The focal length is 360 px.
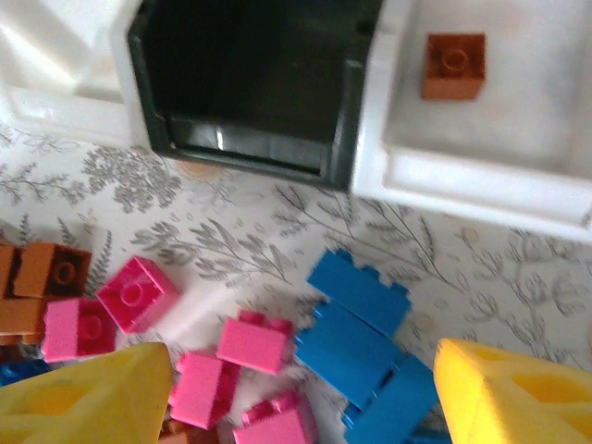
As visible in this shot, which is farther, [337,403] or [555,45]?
[555,45]

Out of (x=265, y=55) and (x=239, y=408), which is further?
(x=265, y=55)

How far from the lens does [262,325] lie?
0.184m

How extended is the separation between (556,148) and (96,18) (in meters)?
0.338

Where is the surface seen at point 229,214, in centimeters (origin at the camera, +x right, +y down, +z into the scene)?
(-4.3, -0.5, 22.8)

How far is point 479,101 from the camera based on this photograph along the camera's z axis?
0.703ft

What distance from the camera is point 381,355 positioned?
0.161m

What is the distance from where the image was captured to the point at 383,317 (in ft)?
0.542

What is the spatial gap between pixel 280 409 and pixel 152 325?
0.308ft

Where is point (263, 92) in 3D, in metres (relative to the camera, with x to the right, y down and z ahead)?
(-0.024, -0.087, 0.242)

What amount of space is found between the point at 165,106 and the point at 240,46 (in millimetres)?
87

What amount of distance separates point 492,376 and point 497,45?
0.734 feet

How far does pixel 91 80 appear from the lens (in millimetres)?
276

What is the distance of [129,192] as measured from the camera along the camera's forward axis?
246 mm

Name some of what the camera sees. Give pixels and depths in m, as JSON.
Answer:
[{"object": "single orange-brown brick", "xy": [453, 65], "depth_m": 0.205}, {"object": "black tray", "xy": [240, 153], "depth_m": 0.199}, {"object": "white tray", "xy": [462, 181], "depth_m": 0.166}]

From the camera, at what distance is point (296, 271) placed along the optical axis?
211 millimetres

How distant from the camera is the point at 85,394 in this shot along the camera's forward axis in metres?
0.068

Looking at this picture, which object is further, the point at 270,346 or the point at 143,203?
the point at 143,203
